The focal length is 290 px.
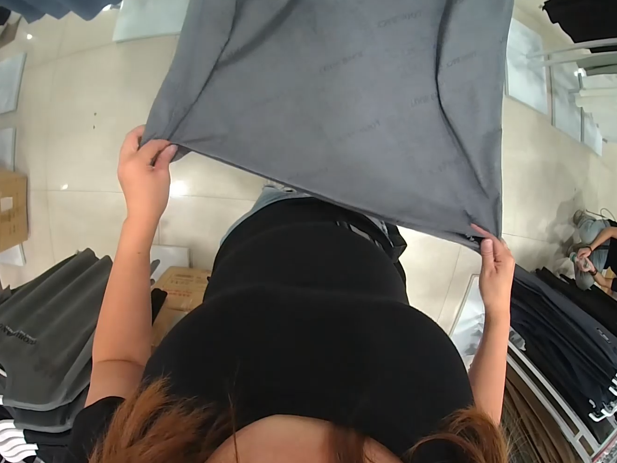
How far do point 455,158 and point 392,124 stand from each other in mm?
111

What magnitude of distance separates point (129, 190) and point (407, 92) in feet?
1.33

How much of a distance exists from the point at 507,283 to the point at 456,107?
26.8cm

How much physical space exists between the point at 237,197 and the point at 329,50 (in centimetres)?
96.3

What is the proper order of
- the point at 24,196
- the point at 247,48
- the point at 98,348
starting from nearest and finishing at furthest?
the point at 98,348 → the point at 247,48 → the point at 24,196

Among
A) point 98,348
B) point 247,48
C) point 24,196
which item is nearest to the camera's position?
point 98,348

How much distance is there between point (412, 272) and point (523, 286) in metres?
0.62

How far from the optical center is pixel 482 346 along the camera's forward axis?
1.057 feet

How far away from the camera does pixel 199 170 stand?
1251mm

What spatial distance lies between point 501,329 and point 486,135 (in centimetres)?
29.2

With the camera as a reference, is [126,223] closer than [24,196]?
Yes

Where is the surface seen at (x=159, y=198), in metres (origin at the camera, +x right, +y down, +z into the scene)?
(-0.175, -0.041, 0.305)

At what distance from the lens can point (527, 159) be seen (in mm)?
1401

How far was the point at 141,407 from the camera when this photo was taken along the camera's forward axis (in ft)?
0.39

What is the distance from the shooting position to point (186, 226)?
130.2 centimetres

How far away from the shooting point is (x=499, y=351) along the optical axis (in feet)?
1.01

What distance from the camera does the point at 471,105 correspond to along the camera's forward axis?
1.215ft

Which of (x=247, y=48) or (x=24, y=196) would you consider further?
(x=24, y=196)

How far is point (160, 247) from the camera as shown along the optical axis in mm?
1311

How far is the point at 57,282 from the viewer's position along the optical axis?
582 millimetres

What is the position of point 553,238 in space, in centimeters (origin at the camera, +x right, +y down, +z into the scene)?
(169.6, 2.2, 142.4)

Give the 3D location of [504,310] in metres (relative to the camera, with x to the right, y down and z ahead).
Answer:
(0.275, 0.104, 0.319)
